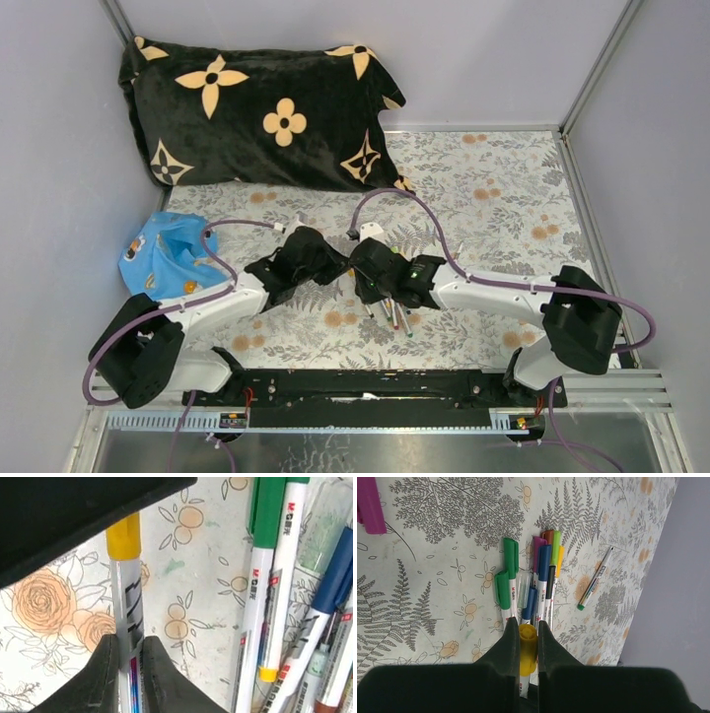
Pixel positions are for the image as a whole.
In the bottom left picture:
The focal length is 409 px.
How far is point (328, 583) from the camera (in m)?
0.194
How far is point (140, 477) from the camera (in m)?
0.112
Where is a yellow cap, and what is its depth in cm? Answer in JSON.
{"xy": [123, 538], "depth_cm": 12.2}
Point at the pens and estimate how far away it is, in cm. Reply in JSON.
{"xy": [334, 582], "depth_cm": 19.2}
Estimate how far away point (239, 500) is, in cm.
20.4
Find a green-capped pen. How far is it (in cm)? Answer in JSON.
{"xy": [294, 516], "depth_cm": 19.1}
